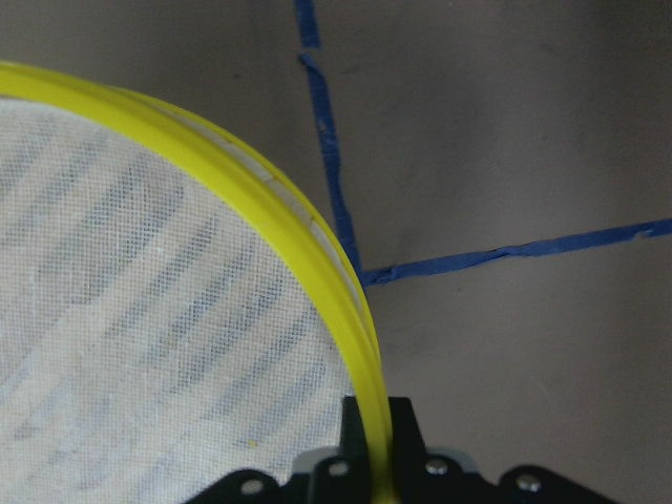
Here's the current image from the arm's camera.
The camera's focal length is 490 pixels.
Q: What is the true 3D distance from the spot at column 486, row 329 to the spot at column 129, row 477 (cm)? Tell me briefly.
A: roughly 21.9 cm
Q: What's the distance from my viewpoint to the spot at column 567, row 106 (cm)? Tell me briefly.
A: Maybe 27.7 cm.
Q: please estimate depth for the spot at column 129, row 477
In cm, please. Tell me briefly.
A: The camera is 16.6 cm from the spot at column 129, row 477.
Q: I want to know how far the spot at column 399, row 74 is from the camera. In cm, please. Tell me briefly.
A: Close to 26.9 cm.
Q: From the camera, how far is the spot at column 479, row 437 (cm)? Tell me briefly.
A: I'd estimate 32.6 cm.
